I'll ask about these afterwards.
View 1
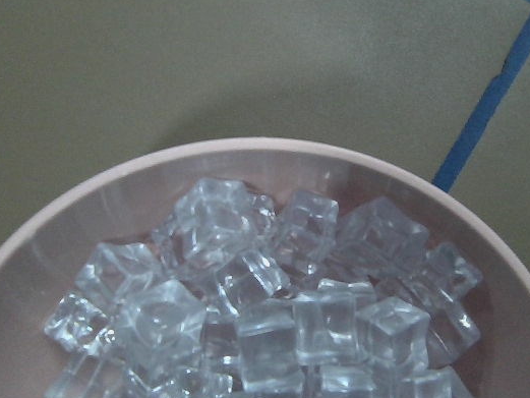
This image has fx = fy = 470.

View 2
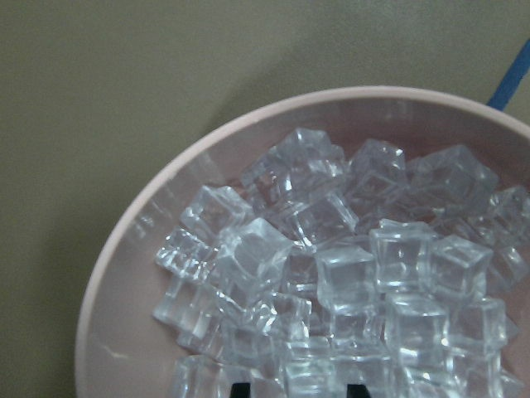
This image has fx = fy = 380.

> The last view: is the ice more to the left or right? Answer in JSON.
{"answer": "right"}
